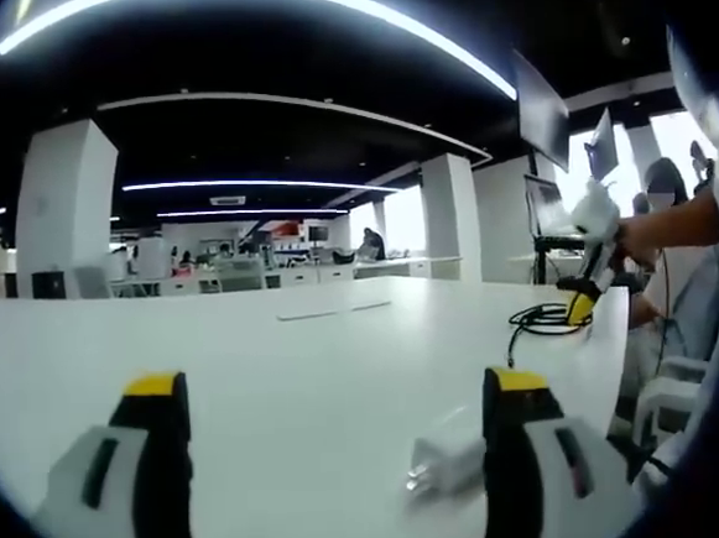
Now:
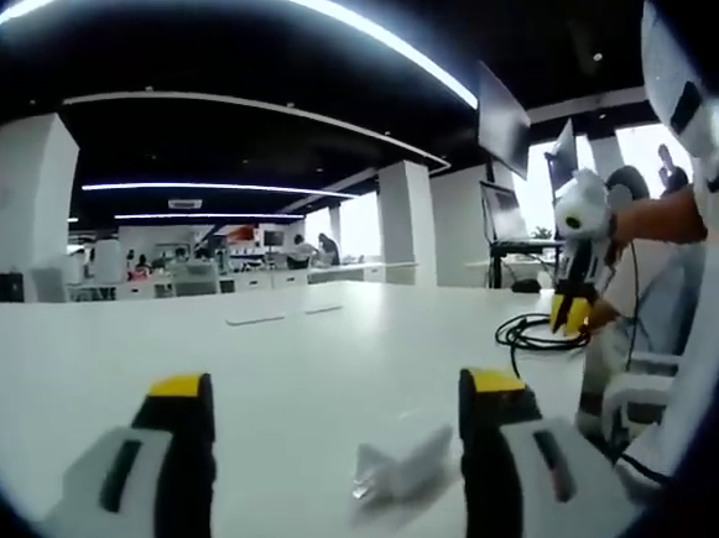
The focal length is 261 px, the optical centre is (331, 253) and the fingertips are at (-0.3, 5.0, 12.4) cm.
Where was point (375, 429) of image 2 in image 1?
[425, 425]
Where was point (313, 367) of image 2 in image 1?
[361, 363]
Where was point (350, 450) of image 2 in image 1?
[401, 445]
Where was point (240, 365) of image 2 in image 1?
[279, 361]
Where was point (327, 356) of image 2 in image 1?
[375, 352]
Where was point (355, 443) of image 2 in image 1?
[409, 438]
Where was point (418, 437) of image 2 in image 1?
[467, 432]
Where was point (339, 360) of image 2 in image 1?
[387, 356]
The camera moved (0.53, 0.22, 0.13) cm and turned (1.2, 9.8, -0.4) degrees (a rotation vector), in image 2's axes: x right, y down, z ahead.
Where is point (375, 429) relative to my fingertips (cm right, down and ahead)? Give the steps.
Same point in image 1: (425, 425)
Lens distortion: too large to triangulate
Depth ≈ 16.8 cm
Right of the camera ≈ 3.4 cm
Down from the camera ≈ 13.8 cm
From the fingertips = (right, down, depth) - fingertips = (3.4, 13.8, 16.8) - (-0.3, 5.0, 12.4) = (3.7, 8.8, 4.4) cm
Between the fingers? no
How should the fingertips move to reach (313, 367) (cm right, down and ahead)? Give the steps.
Same point in image 1: (361, 363)
Lens distortion: small
Corrected for the turn = (361, 363) rotated by (-1.2, -9.8, 0.4) degrees = (315, 369)
Parallax in x = 315 - 313 = 2 px, too small to triangulate
Depth ≈ 30.4 cm
Right of the camera ≈ -2.3 cm
Down from the camera ≈ 14.3 cm
From the fingertips = (right, down, depth) - fingertips = (-2.3, 14.3, 30.4) - (-0.3, 5.0, 12.4) = (-2.0, 9.3, 18.0) cm
Between the fingers? no
